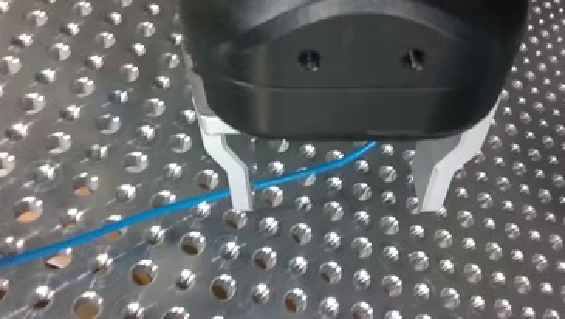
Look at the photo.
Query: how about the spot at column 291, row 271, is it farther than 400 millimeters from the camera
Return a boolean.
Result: False
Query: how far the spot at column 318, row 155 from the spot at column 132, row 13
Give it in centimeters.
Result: Approximately 11.0 centimeters.
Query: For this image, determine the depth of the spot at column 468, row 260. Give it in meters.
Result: Close to 0.216 meters.
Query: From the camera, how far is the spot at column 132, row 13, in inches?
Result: That's 9.0 inches.
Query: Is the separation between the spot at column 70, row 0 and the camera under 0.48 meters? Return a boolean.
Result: True
